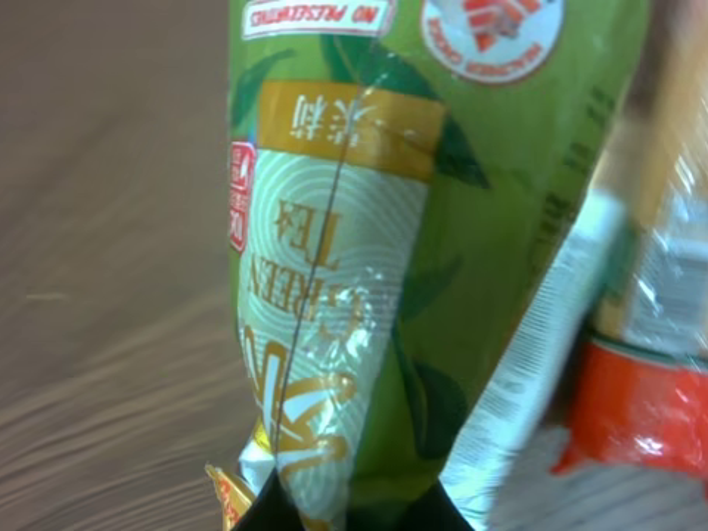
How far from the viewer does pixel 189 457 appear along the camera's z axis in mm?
278

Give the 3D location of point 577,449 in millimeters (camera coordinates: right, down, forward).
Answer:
(97, 79, 206)

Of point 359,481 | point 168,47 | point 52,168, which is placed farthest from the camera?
point 52,168

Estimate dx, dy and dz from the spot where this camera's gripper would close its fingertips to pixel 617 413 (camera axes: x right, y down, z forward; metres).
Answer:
(0.106, 0.025, 0.097)

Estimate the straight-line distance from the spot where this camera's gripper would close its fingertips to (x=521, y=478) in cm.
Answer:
18.7

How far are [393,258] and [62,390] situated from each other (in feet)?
0.987

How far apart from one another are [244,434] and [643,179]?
0.768 ft

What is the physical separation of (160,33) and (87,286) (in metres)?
0.149

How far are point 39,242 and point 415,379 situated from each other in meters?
0.293

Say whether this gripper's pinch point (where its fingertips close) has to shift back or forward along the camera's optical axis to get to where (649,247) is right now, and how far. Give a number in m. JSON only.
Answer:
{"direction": "forward", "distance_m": 0.091}

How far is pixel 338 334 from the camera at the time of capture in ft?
0.211

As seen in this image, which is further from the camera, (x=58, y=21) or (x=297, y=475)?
(x=58, y=21)

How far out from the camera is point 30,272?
11.22 inches

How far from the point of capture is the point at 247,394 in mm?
267

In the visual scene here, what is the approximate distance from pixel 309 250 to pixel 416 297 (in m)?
0.016

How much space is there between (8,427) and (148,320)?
0.127m

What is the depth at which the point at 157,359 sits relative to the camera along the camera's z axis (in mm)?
275

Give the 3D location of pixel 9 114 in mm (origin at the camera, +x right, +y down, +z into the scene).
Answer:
(-201, -88, 276)

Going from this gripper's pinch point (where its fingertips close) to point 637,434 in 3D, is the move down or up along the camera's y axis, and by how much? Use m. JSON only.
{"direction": "down", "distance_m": 0.033}

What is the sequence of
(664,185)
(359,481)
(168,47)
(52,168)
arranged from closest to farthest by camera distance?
(359,481)
(664,185)
(168,47)
(52,168)

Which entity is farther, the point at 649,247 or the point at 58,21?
the point at 58,21

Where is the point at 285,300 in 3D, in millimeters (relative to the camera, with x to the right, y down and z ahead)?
(-10, 5, 68)

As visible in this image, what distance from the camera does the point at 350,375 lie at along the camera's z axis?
6.3 centimetres

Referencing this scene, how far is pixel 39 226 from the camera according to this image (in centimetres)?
28.0

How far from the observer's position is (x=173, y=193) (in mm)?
262

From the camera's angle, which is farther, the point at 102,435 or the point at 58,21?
the point at 102,435

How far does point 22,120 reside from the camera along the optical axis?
0.275 meters
